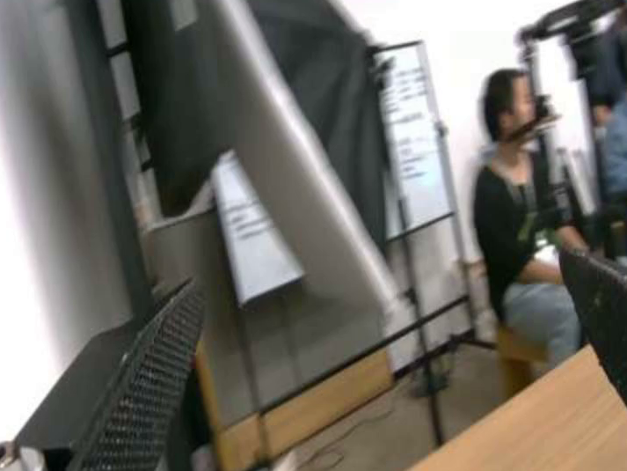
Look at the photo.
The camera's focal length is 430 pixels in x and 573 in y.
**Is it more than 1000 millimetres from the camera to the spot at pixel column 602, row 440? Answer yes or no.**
No.

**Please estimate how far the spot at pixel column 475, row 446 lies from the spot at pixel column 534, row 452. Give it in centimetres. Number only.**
7.9

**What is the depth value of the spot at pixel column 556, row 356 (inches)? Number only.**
54.7

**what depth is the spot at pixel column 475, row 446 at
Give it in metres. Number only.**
0.602

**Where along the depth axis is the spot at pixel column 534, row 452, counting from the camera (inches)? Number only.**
22.1

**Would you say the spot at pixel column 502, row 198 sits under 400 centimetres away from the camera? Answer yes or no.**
Yes.

